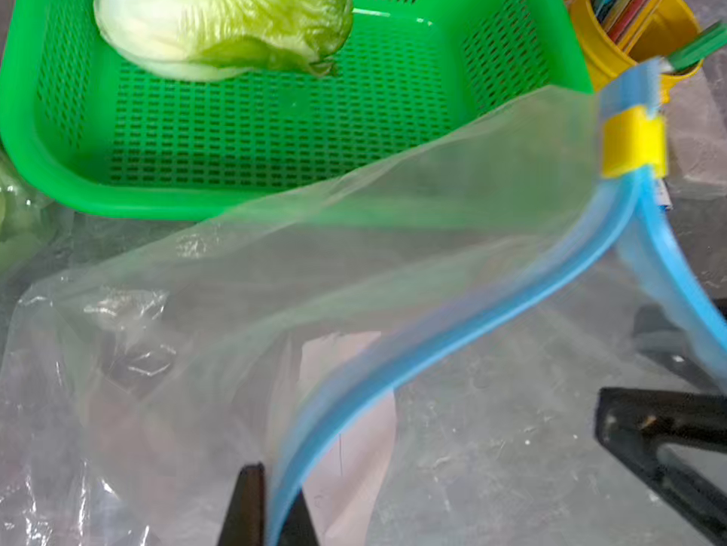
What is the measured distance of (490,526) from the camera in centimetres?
36.6

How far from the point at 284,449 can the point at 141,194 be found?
0.637ft

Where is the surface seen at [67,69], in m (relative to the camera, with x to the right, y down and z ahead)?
(-0.192, -0.123, 0.288)

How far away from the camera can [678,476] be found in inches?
5.82

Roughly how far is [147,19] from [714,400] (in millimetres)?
333

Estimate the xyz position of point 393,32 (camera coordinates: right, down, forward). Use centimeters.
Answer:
(2.6, -20.6, 45.4)

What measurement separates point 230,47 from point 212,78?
5.3 centimetres

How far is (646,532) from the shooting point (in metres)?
0.41

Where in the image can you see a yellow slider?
(634, 139)

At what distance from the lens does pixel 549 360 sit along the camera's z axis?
0.42 metres

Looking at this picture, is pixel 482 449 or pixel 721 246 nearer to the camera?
pixel 482 449

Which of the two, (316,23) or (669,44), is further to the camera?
(669,44)

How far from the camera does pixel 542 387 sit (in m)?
0.41

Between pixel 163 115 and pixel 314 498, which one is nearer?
pixel 314 498

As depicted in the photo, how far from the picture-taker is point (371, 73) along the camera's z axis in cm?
43.2

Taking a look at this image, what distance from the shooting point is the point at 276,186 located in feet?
1.22

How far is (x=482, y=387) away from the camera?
1.288ft

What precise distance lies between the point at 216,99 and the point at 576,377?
1.092 ft
